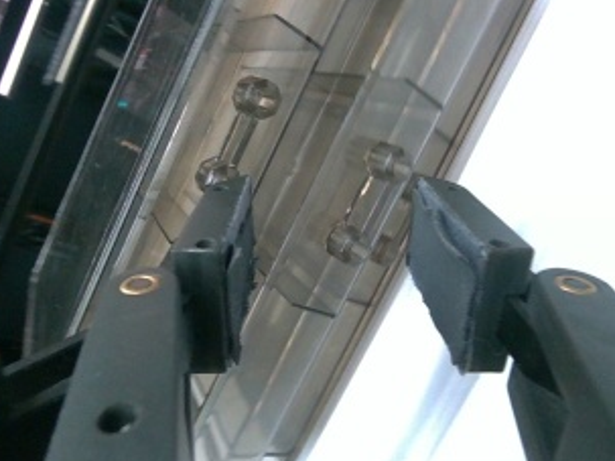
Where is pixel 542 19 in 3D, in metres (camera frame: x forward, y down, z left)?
(0.162, -0.078, -0.087)

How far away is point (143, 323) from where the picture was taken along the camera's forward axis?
0.063 metres

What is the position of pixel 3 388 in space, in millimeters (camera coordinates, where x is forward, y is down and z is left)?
(61, 22, 43)

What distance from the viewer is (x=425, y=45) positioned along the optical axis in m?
0.150

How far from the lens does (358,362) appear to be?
7.16 inches

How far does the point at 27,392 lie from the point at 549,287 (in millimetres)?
83

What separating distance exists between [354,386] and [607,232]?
0.348ft

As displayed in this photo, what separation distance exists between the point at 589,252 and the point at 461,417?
6.4 cm

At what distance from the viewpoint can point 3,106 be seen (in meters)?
1.213

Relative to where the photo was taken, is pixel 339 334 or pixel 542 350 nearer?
pixel 542 350

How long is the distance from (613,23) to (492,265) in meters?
0.119

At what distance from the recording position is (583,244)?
0.128 metres

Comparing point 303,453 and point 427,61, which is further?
point 303,453

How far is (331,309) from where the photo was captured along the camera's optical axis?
0.164 m

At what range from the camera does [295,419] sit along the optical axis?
18.1 centimetres

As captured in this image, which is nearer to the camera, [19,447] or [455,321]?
[19,447]

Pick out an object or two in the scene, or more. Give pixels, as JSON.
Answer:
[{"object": "clear drawer box", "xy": [299, 167]}]

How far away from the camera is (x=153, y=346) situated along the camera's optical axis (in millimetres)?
59
